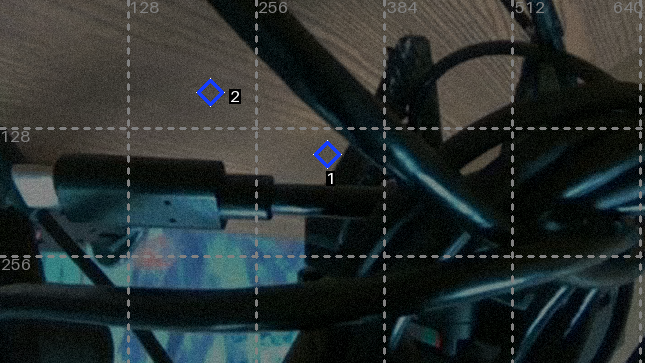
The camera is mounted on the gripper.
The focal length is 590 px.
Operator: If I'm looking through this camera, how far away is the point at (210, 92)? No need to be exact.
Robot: Roughly 43 centimeters
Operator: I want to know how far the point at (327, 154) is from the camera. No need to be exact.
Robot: Roughly 59 centimeters
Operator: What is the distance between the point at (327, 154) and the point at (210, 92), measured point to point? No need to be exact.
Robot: Roughly 19 centimeters
